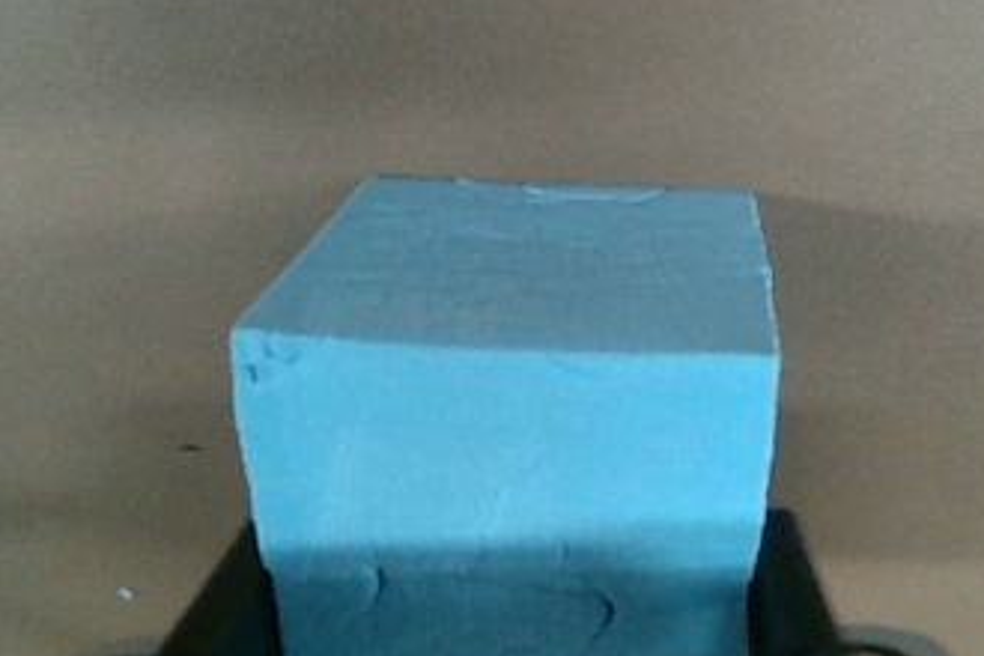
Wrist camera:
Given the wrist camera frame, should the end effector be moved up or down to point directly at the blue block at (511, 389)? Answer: Up.
